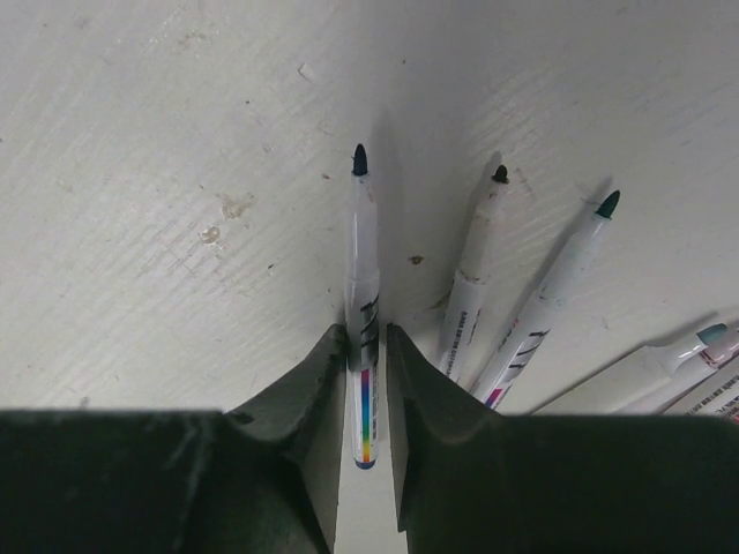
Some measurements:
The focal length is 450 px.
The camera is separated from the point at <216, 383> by 17.4 centimetres.
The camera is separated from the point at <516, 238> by 12.4 centimetres.
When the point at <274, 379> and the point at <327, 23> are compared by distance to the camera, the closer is the point at <327, 23>.
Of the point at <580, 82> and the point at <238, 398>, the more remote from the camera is the point at <238, 398>.
